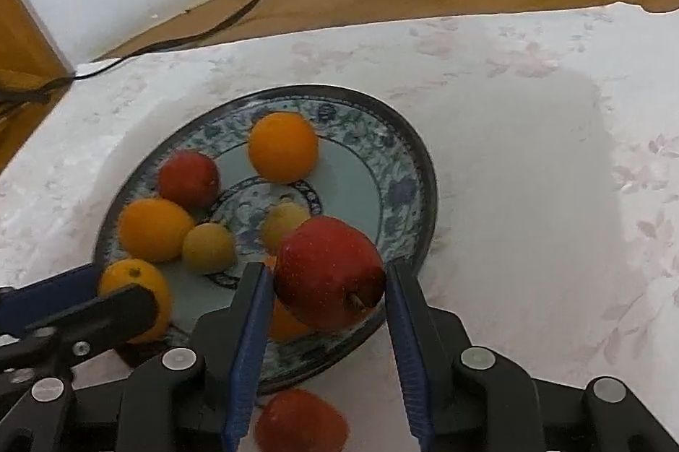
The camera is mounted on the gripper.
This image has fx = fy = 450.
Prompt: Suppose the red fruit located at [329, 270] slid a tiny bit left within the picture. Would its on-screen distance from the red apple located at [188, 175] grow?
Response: no

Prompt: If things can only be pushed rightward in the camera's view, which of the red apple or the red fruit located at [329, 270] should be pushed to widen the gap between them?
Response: the red fruit

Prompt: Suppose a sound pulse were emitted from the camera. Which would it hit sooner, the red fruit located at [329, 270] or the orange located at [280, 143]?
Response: the red fruit

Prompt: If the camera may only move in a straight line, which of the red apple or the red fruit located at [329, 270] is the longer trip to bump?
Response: the red apple

